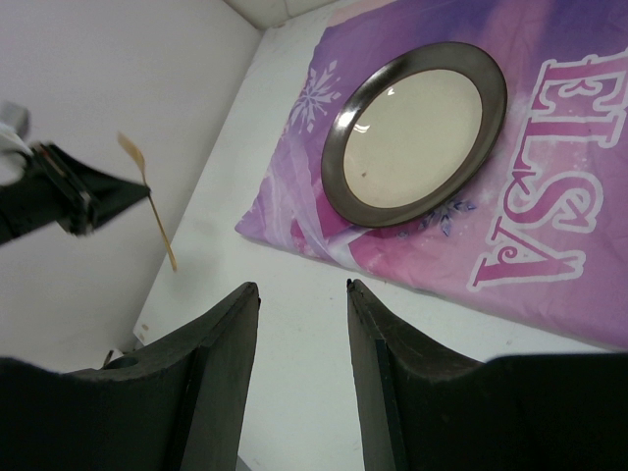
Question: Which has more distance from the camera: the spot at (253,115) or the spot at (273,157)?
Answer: spot at (253,115)

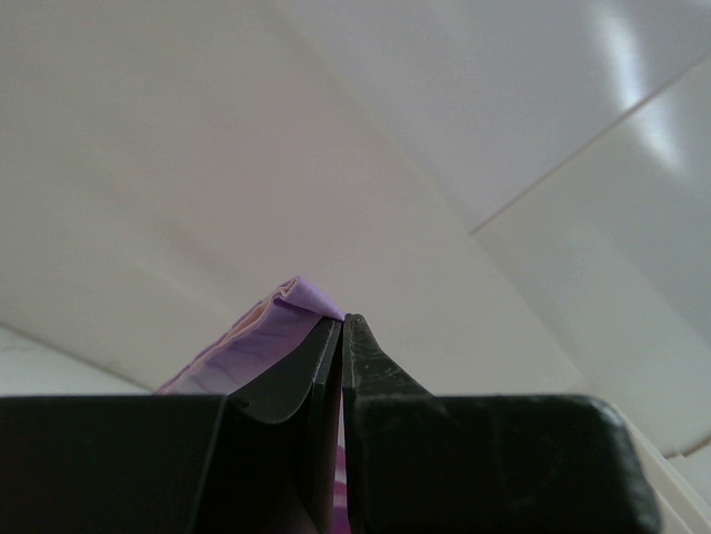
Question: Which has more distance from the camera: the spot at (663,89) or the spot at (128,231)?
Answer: spot at (663,89)

